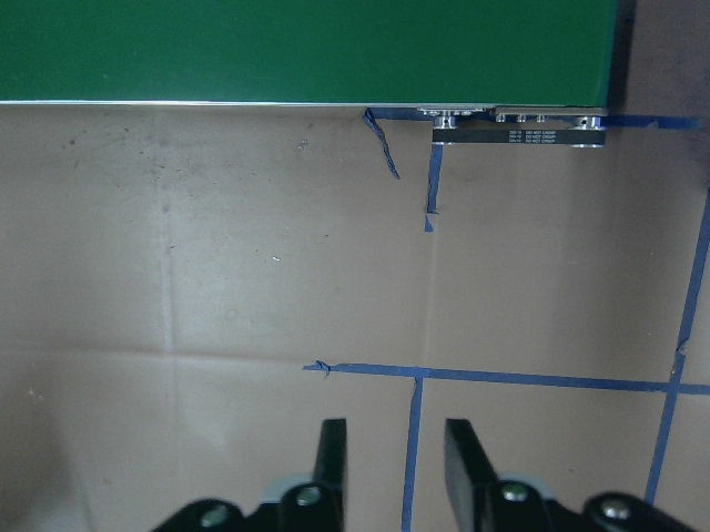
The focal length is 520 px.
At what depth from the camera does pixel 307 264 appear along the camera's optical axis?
0.48 metres

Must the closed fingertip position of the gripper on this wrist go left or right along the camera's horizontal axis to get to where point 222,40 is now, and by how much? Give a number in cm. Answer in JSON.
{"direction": "left", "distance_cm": 11.0}

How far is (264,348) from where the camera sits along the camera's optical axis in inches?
19.94

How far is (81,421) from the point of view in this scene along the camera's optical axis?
21.29 inches

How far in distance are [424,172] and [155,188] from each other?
24.6 cm

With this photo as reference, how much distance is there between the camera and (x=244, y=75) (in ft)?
1.24

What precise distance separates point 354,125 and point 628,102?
0.23 m

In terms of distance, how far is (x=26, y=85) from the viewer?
39.2 cm

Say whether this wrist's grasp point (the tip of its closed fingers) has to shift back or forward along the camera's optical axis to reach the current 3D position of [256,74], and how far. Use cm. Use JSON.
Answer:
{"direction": "forward", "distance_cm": 21.7}

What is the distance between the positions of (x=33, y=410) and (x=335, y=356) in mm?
329

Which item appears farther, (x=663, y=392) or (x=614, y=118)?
(x=663, y=392)

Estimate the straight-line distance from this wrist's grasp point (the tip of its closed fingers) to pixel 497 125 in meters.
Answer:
0.30

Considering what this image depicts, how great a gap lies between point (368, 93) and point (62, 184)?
30.7cm

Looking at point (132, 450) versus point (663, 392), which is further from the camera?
point (132, 450)

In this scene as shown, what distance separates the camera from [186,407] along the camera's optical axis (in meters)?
0.53

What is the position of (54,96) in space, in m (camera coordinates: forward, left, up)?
(0.391, 0.230, 0.129)

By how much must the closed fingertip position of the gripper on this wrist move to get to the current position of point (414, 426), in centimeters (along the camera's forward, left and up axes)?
(35.4, -4.5, -10.2)

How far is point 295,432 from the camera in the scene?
0.53m

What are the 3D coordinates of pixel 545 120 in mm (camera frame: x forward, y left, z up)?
(372, -136, 105)

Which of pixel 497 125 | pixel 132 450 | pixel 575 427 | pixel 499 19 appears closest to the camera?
pixel 499 19

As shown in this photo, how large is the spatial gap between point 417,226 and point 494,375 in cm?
16.3

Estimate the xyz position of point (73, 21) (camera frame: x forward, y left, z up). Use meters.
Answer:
(0.380, 0.210, 0.181)

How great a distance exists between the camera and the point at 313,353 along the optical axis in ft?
1.65

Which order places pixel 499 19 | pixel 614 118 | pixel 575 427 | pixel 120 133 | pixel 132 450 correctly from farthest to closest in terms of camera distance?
pixel 132 450 > pixel 575 427 > pixel 120 133 > pixel 614 118 > pixel 499 19

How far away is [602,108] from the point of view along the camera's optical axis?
36.6cm

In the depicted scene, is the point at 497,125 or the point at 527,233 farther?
the point at 527,233

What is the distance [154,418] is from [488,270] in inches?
14.52
